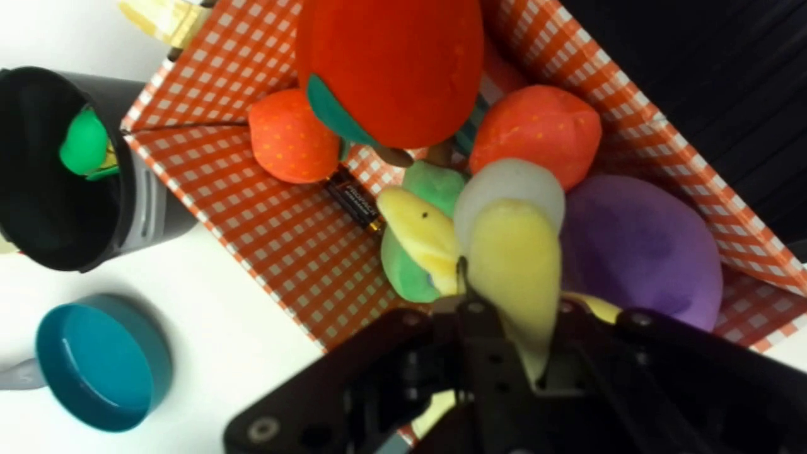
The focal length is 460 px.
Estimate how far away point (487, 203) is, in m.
0.143
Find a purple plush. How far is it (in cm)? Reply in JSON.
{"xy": [637, 246], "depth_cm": 18.9}
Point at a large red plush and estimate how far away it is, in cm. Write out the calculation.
Pixel: (391, 69)
Edges: (299, 74), (480, 74)
Size in the image = 480 − 299 = 181 px
True size ≈ 7.2 cm
Depth = focal length × true size ÷ size in the image = 460 × 7.2 ÷ 181 = 18.3 cm
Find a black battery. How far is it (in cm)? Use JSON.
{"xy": [355, 198], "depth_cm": 30.6}
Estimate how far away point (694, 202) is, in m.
0.193
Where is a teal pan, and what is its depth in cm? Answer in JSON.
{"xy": [104, 362], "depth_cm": 40.8}
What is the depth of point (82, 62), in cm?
32.9
